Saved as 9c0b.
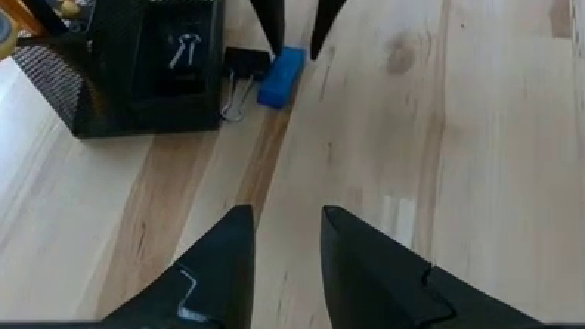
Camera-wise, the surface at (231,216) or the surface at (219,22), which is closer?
the surface at (231,216)
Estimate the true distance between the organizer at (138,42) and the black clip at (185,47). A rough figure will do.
34 mm
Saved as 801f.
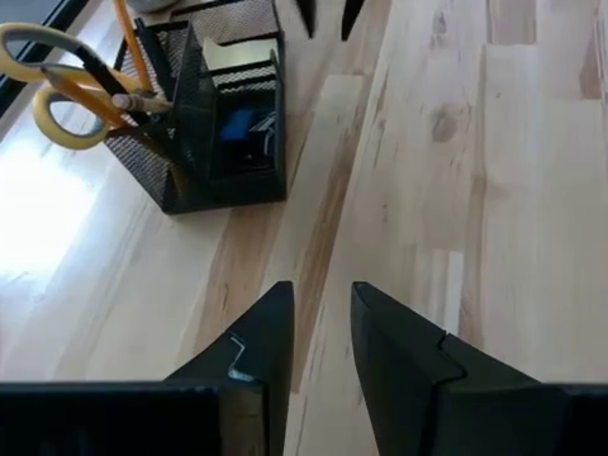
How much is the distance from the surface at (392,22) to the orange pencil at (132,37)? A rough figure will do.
254 mm
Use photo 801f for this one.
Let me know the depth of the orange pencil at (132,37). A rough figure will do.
284 mm
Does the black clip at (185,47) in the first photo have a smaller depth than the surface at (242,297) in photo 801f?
no
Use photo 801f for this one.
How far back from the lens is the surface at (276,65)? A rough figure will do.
357 mm
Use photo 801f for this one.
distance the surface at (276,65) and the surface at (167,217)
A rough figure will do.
161 mm
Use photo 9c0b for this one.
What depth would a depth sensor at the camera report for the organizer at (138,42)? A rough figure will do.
329 mm
